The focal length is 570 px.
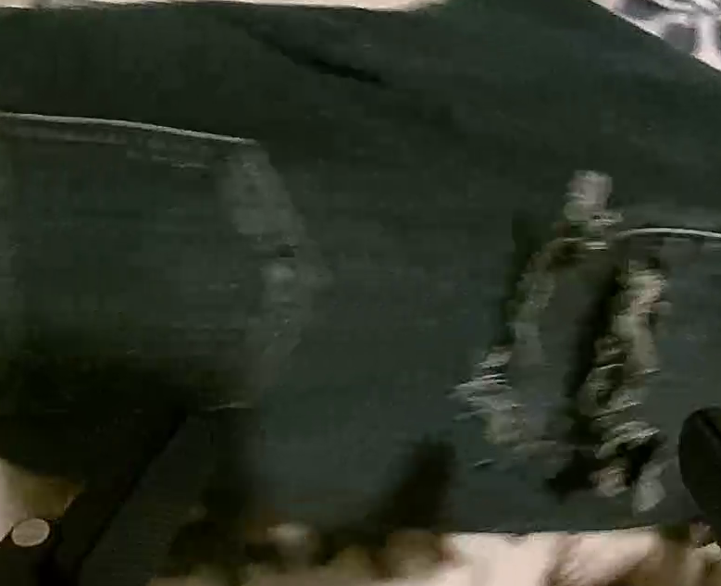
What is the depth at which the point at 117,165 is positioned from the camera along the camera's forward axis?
166mm

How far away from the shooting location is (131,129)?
0.545ft

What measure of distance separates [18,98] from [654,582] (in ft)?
1.042

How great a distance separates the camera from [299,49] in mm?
168

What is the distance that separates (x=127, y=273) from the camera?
0.549 feet

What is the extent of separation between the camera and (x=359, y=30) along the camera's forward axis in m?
0.169

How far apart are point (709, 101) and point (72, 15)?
235mm

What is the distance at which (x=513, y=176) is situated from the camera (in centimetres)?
17.5

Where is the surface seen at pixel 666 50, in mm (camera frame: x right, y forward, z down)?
(111, 170, -89)

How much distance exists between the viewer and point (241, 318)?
17.2 cm

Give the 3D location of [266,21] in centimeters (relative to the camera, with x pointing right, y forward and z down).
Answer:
(-3.3, 16.6, -8.7)

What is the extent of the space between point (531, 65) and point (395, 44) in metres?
0.046

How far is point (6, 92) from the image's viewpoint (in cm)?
16.2

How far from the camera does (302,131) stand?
17.1cm

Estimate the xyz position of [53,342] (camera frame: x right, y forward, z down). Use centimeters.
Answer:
(-10.3, 16.6, 1.8)

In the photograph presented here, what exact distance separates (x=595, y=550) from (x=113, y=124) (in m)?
0.242

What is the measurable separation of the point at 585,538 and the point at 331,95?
19.5 cm

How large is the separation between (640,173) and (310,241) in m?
0.115
